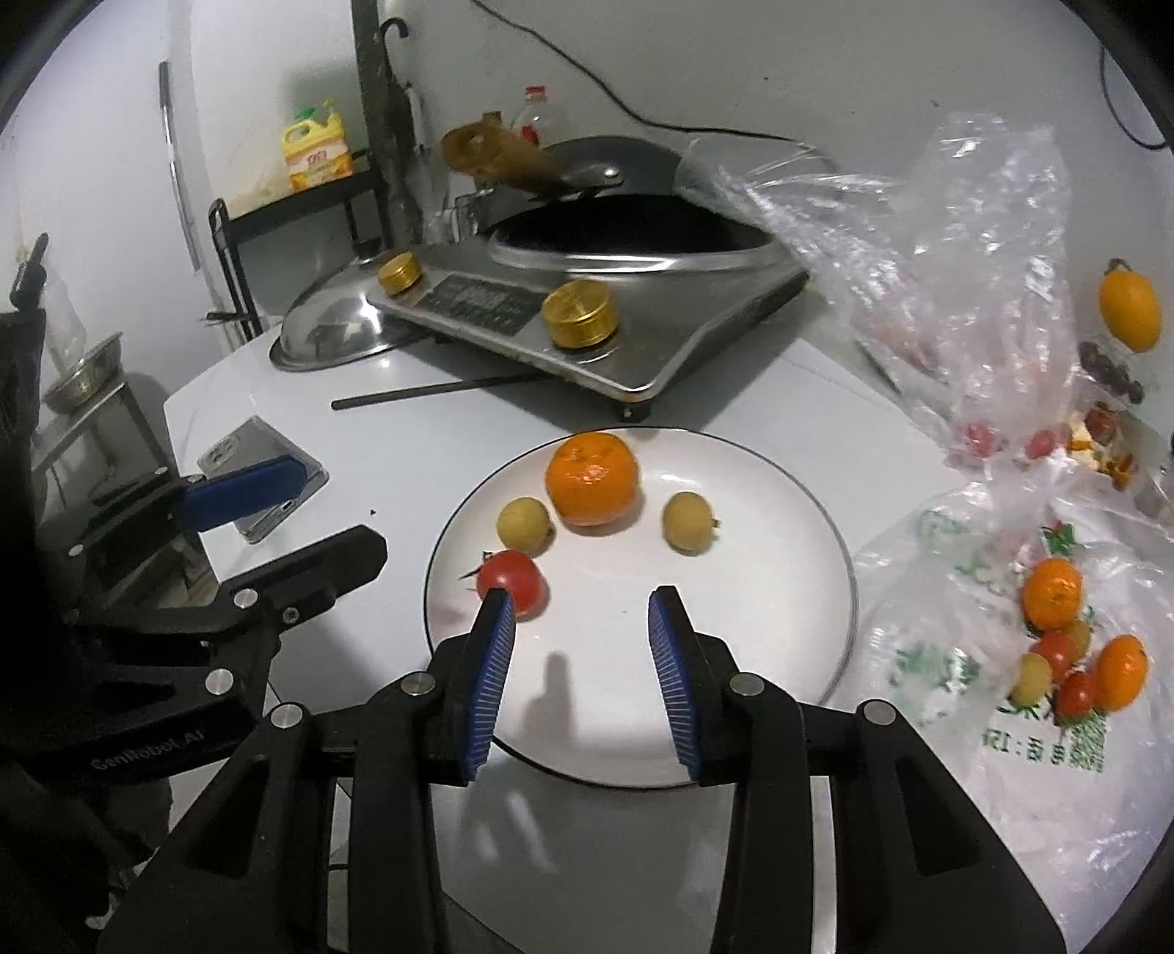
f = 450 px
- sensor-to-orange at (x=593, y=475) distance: 19.9 centimetres
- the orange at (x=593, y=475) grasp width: 4.2 centimetres
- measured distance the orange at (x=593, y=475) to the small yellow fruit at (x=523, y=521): 3.8 centimetres
